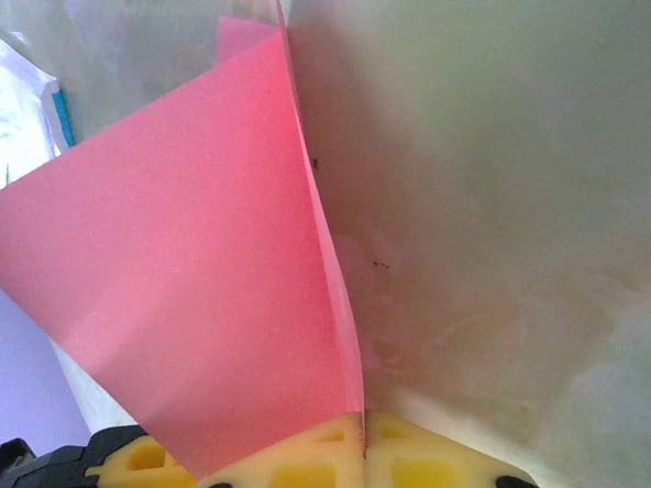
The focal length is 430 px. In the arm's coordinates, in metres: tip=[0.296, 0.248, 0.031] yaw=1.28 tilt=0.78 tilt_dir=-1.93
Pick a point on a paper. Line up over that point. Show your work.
Paper: at (167, 247)
Going straight down, the gripper lands at: (415, 391)
Gap right in the picture ≈ -0.043 m
Gap up in the picture ≈ 0.038 m
Picture right, in the arm's axes = (cos(yaw), sin(yaw)) = (cos(1.28), sin(1.28)) = (0.287, 0.958)
Picture up, in the arm's axes = (-sin(yaw), cos(yaw)) = (-0.958, 0.287)
Move = gap right × picture right + gap up × picture up = -0.043 × (0.287, 0.958) + 0.038 × (-0.958, 0.287) = (-0.049, -0.030) m
New position = tip + move = (0.296, 0.248) + (-0.049, -0.030) = (0.247, 0.218) m
Distance to move = √((-0.049)² + (-0.030)²) = 0.057 m
Lined up already (within 0.02 m)? 0.057 ≥ 0.02, so no
